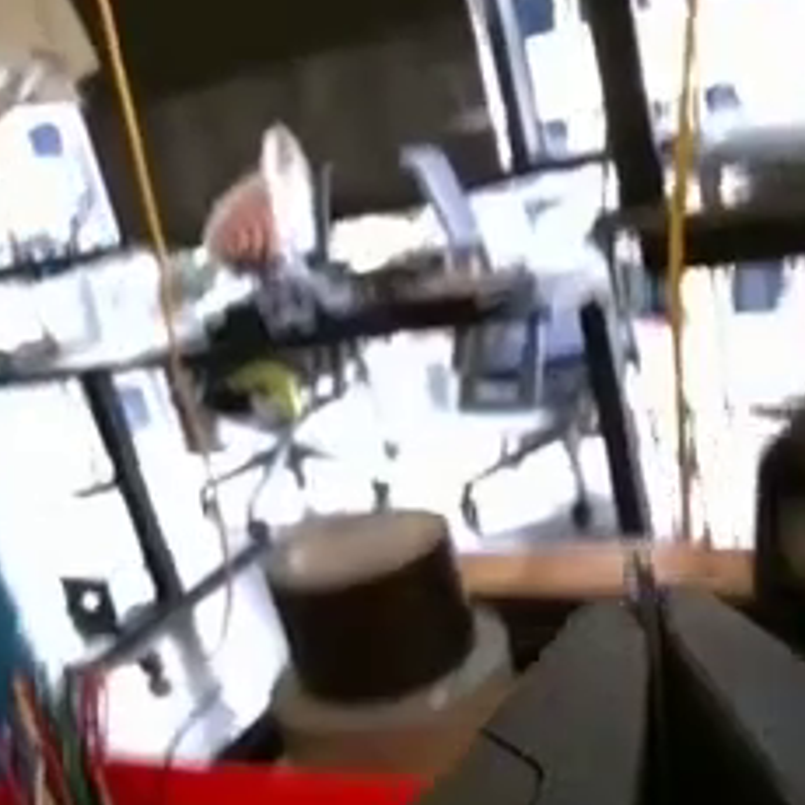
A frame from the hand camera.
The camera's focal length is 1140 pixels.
From this photo, how wide is the dark tape roll seen at (365, 589)? Report lengths in centimetres.
Answer: 9.7
